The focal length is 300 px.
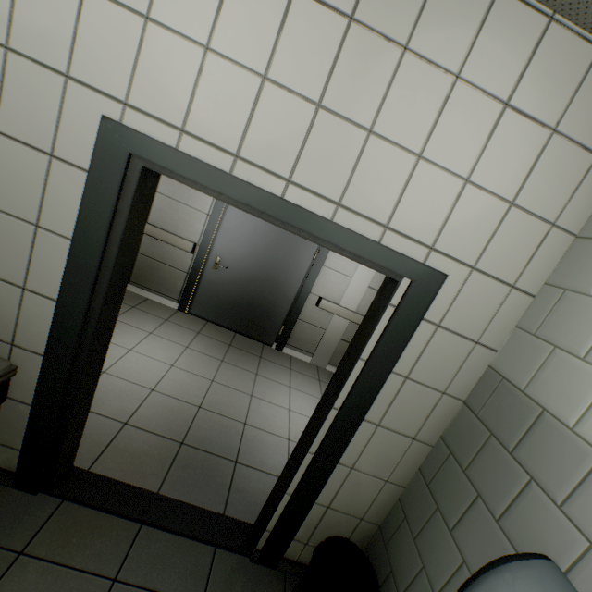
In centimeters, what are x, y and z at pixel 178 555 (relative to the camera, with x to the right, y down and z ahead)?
(-72, 160, 183)

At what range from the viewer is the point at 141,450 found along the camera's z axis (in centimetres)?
235

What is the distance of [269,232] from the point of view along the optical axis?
4.52 m

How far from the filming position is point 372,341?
157cm

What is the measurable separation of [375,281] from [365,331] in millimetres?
3283

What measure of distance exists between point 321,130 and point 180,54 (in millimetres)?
654

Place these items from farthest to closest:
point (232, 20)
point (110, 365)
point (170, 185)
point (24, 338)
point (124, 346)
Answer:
point (170, 185)
point (124, 346)
point (110, 365)
point (24, 338)
point (232, 20)

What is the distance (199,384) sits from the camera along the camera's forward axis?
3377mm

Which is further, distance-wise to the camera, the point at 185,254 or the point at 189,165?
the point at 185,254

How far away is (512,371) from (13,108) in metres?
2.58

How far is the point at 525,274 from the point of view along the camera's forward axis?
1.48 metres

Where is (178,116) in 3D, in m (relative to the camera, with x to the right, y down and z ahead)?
(-0.51, -0.78, 1.29)

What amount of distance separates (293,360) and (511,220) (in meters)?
3.95

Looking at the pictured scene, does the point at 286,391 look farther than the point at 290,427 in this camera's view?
Yes

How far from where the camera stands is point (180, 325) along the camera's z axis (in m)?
4.43

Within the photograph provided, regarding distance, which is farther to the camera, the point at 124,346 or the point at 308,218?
the point at 124,346

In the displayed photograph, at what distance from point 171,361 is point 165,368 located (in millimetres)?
180

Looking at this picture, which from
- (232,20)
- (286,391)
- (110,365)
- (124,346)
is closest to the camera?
(232,20)

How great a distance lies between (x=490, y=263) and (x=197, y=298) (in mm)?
4204

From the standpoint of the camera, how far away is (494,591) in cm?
97

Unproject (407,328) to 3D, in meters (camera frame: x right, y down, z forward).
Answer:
(0.58, 0.17, 1.53)

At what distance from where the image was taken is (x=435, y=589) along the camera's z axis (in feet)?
4.54

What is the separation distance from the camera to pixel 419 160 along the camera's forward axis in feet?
4.39
